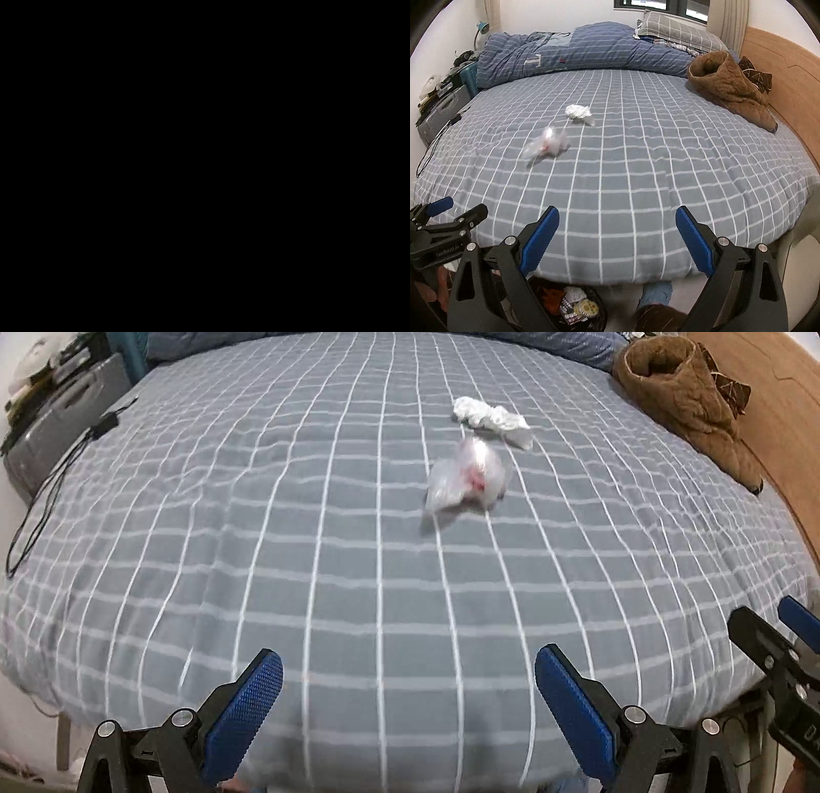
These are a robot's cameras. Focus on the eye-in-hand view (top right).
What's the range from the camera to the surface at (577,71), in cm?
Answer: Roughly 77.6 cm from the viewpoint.
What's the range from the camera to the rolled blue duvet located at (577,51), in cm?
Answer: Roughly 67.9 cm from the viewpoint.
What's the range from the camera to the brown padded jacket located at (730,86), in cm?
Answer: Roughly 45.7 cm from the viewpoint.
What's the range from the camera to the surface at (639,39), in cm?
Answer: Roughly 69.0 cm from the viewpoint.
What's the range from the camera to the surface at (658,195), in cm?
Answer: Roughly 25.9 cm from the viewpoint.
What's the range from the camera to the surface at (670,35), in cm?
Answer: Roughly 67.8 cm from the viewpoint.
